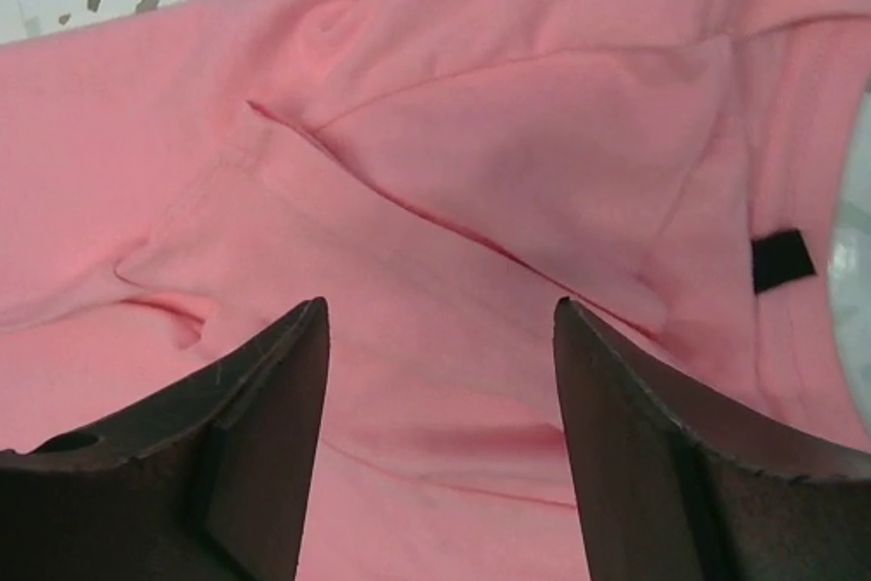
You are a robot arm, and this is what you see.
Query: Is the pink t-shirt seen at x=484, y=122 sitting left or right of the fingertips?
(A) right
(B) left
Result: (A)
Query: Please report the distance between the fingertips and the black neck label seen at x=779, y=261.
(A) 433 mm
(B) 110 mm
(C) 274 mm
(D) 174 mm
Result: (B)
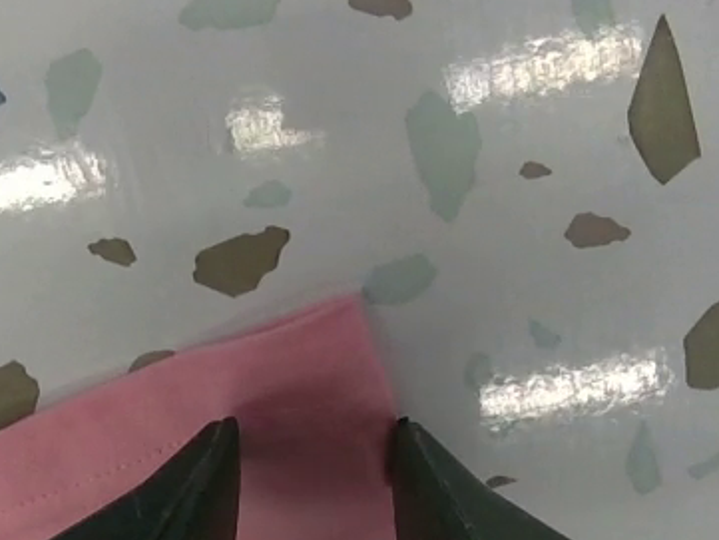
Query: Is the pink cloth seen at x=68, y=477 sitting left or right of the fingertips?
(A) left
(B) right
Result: (A)
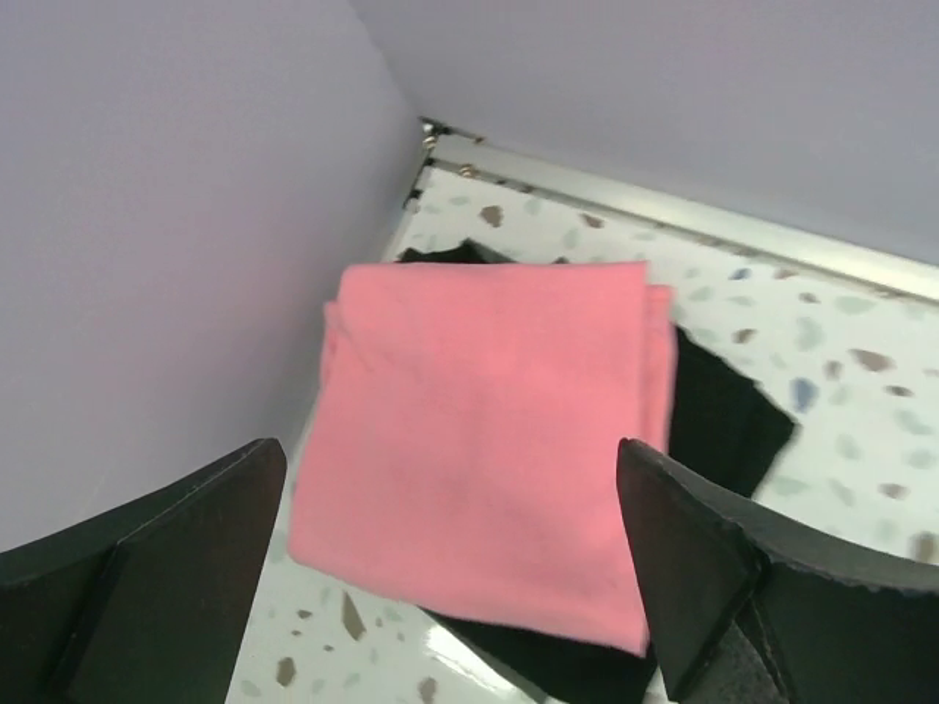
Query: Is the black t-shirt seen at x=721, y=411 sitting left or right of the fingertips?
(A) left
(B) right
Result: (B)
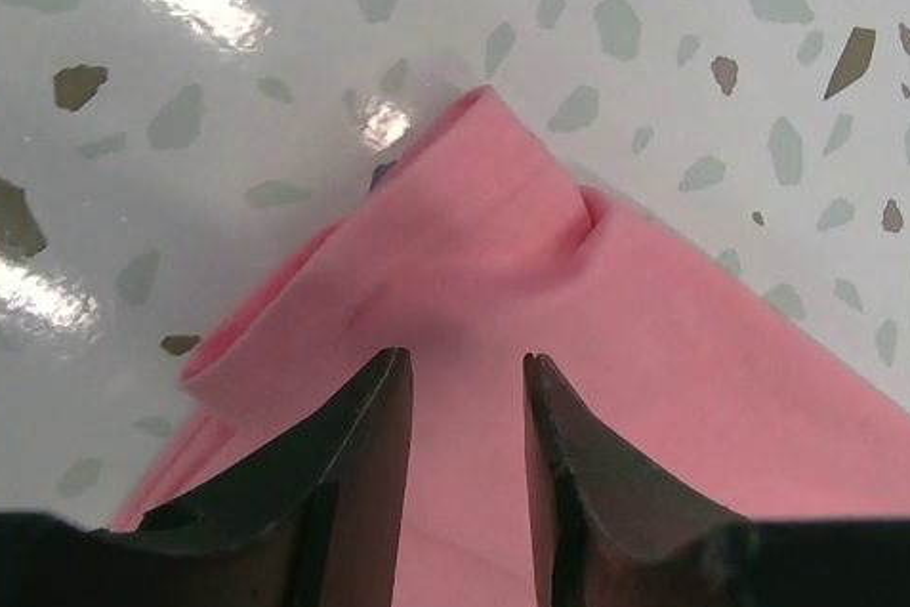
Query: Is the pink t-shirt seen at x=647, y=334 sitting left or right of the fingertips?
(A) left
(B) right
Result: (B)
